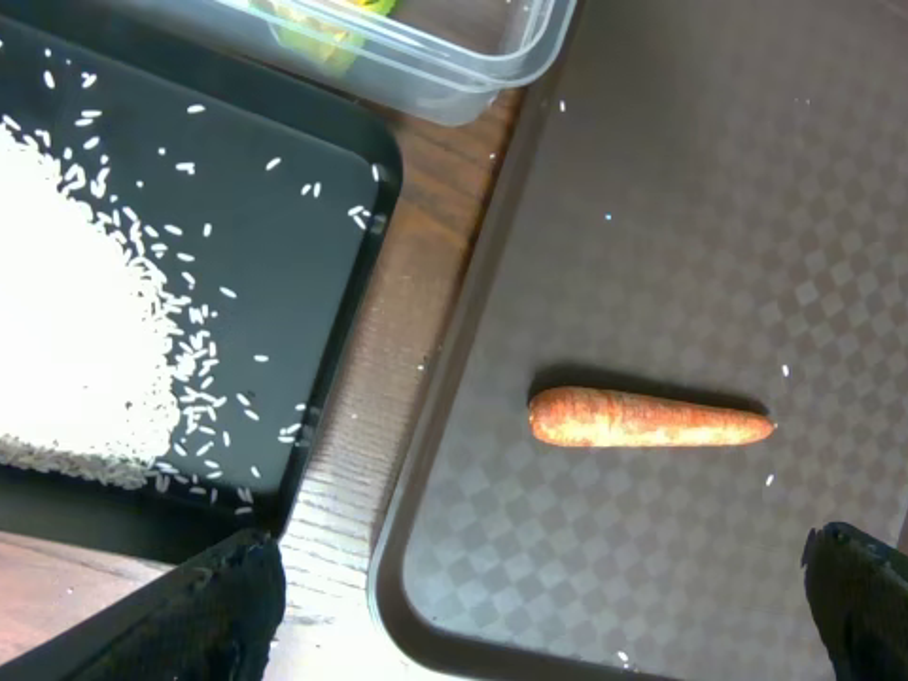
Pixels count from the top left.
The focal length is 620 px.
Input: How far forward until the jaws are level with the carrot at pixel <583, 417>? Reply in plain English.
Output: For the fingertips to be even with the carrot at pixel <583, 417>, the arm must advance 168 mm.
Input: Does reaching the carrot at pixel <583, 417> mean moving the hand left or right? Reply in plain English.
Output: The carrot at pixel <583, 417> is positioned to the gripper's right.
